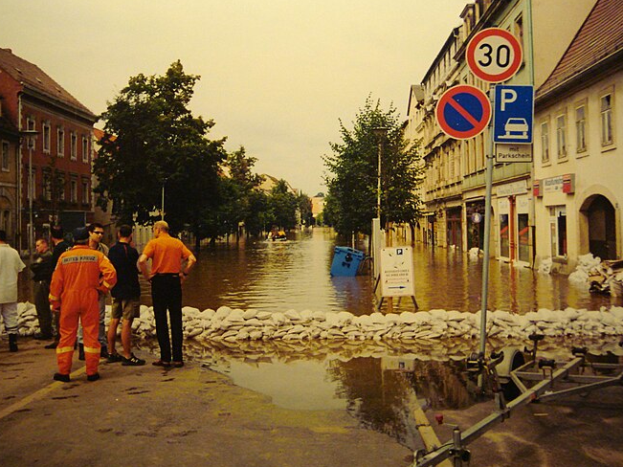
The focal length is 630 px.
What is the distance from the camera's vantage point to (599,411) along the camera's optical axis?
583 cm

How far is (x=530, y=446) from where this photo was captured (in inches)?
192

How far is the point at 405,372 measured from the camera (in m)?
7.74

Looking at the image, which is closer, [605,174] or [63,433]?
[63,433]

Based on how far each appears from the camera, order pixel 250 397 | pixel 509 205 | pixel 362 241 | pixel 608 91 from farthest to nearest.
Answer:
pixel 362 241 > pixel 509 205 > pixel 608 91 > pixel 250 397

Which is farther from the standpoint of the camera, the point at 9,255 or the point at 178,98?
the point at 178,98

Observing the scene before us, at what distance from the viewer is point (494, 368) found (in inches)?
216

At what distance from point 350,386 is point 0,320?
18.0 feet

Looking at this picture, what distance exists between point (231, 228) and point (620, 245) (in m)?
44.8

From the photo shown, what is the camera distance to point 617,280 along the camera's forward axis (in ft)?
52.6

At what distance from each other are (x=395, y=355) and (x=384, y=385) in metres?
1.88

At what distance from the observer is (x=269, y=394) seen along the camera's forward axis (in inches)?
268

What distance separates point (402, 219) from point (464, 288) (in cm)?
1032

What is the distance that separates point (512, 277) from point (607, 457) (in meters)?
17.9

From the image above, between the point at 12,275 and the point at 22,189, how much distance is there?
107 feet

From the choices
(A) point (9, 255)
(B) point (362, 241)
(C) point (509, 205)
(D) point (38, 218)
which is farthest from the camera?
(B) point (362, 241)

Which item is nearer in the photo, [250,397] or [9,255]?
[250,397]

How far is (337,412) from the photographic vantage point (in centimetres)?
601

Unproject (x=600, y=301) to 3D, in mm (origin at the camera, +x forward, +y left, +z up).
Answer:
(14643, -6677, -1579)

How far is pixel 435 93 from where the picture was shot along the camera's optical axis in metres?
49.2

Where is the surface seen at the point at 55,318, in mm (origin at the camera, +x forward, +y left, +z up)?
(10589, 4298, -1418)

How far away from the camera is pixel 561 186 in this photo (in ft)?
75.0

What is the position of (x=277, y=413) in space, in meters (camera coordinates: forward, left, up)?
(5.98, 0.33, -1.70)
